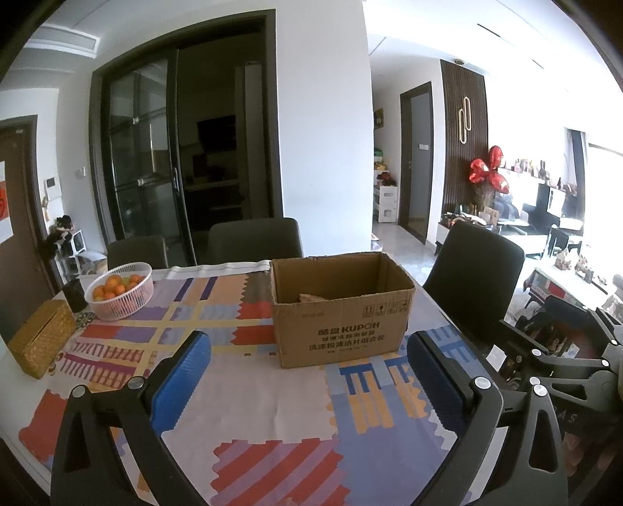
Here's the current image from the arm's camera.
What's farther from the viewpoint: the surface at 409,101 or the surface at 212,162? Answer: the surface at 409,101
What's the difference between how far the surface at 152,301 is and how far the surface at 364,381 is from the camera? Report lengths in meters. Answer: about 0.23m
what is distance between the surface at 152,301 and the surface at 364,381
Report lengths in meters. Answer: about 0.61m
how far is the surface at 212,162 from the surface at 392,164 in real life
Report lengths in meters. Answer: about 2.95m
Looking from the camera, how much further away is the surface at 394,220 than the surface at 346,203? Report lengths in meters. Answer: about 2.11m
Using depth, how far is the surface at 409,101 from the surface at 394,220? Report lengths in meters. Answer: about 1.94m
